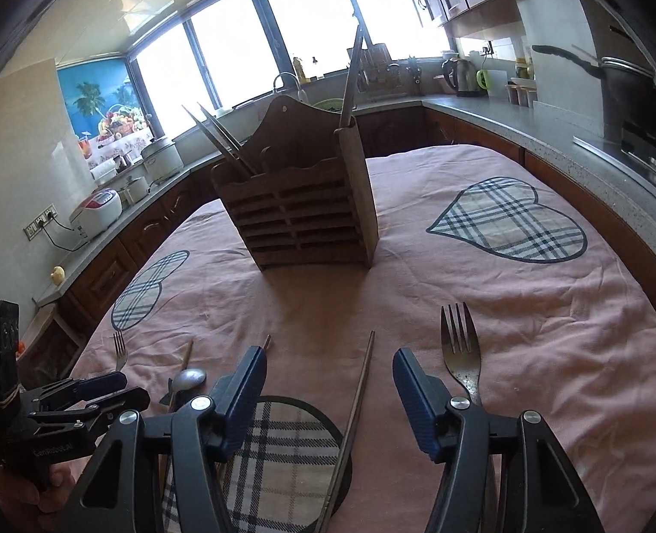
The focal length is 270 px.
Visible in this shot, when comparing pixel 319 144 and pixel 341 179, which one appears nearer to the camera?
pixel 341 179

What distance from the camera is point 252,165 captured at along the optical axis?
281 mm

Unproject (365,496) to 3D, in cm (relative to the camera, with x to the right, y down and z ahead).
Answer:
(2.3, 13.6, 11.2)

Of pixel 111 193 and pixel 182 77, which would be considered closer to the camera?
pixel 111 193

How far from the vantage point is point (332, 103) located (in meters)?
1.566

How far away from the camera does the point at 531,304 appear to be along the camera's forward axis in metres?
0.167

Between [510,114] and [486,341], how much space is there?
78.0 centimetres

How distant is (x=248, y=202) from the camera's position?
25.5 cm

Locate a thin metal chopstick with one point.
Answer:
[357, 409]

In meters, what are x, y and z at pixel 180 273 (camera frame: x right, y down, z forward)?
(-0.242, 0.009, 0.386)

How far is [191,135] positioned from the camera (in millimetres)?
1883

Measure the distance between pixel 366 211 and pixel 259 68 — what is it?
2.179 meters

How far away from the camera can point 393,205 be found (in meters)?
0.341

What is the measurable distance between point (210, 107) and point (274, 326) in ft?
7.722

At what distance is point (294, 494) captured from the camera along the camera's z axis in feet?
0.387

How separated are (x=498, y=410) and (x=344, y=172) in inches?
8.18

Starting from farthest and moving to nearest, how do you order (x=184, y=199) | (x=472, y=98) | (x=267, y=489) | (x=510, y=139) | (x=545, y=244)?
(x=184, y=199) → (x=472, y=98) → (x=510, y=139) → (x=545, y=244) → (x=267, y=489)

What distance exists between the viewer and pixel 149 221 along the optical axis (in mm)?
1140

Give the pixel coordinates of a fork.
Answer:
(462, 353)
